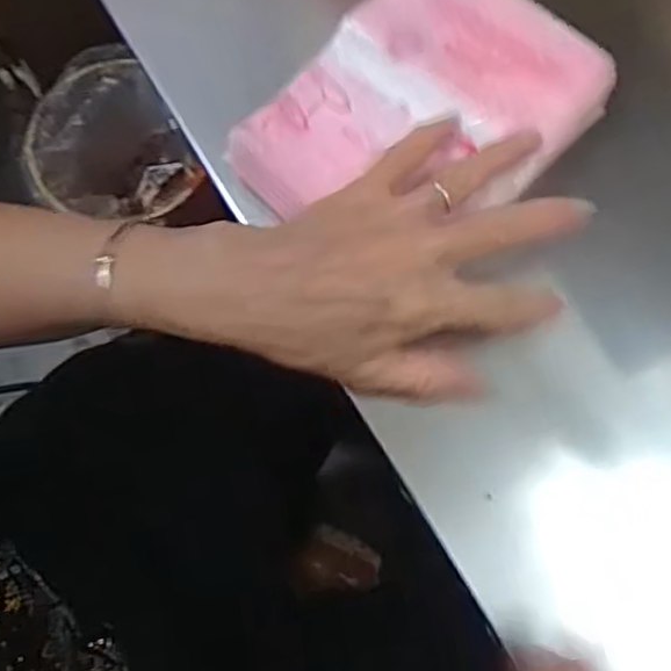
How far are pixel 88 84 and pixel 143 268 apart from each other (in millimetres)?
680

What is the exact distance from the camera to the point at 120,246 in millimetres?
340

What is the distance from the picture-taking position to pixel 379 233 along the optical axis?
331mm

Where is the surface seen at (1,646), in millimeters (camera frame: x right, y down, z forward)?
(-131, 122, 304)

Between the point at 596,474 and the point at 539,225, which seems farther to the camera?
the point at 596,474

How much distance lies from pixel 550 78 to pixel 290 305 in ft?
0.599

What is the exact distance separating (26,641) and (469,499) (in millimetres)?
625

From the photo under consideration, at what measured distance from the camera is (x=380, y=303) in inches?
12.96

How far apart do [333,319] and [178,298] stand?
0.224ft

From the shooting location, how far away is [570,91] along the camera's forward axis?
37.8 cm

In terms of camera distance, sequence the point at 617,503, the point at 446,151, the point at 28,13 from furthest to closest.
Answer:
1. the point at 28,13
2. the point at 617,503
3. the point at 446,151

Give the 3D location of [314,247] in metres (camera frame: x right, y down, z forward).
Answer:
(-0.009, -0.038, 0.328)

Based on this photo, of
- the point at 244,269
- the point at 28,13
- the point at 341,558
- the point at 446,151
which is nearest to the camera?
the point at 244,269

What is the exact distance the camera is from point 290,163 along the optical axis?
1.227ft

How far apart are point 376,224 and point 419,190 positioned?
32 millimetres

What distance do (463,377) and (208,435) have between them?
0.241 metres

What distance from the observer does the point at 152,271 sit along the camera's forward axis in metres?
0.333

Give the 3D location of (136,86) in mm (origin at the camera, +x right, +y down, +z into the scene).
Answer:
(-247, -309, 933)

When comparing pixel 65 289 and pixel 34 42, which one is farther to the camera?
pixel 34 42

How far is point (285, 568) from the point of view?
1.769 feet

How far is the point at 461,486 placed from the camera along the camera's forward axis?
2.908ft

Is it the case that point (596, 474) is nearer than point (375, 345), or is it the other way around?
point (375, 345)

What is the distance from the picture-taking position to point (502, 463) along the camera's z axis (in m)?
0.863
